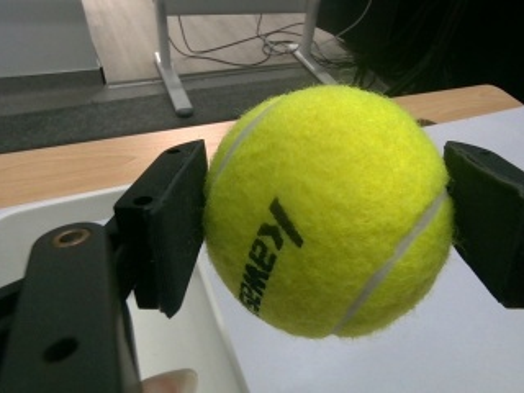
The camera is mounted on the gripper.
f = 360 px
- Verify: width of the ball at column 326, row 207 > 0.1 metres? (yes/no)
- no
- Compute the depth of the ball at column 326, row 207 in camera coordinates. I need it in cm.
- 6.2 centimetres
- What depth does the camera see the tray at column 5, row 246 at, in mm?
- 183 millimetres
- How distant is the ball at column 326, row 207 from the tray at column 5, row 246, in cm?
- 20.1 centimetres
